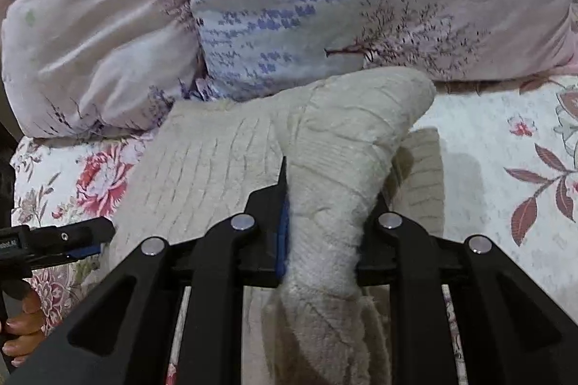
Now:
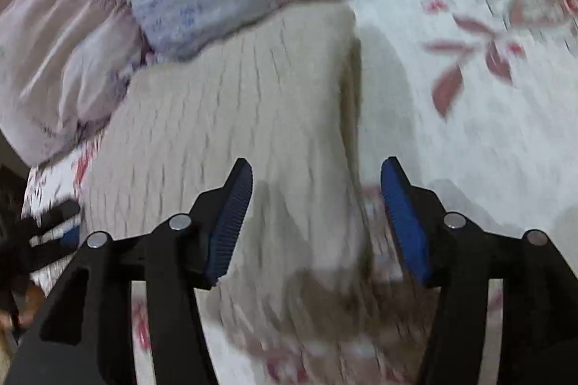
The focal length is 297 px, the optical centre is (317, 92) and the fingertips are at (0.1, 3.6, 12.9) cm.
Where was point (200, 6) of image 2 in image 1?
[287, 57]
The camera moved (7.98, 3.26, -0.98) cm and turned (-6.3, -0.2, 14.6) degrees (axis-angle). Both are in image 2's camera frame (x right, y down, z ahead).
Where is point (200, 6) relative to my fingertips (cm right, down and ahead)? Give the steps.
In image 1: (287, 57)
Lens distortion: too large to triangulate
Depth by eye ≈ 27.1 cm
Right of the camera ≈ -11.6 cm
Down from the camera ≈ -8.6 cm
From the fingertips = (right, down, depth) − fingertips = (-11.6, -8.6, 27.1) − (0.1, 3.6, 12.9) = (-11.7, -12.2, 14.2) cm
Would closing now pinch that exact spot? no
